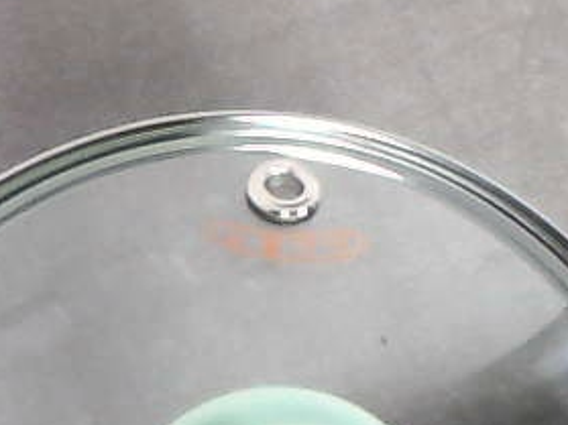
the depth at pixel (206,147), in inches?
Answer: 6.5 in
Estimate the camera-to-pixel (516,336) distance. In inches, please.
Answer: 14.1 in
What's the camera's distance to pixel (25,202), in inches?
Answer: 6.2 in
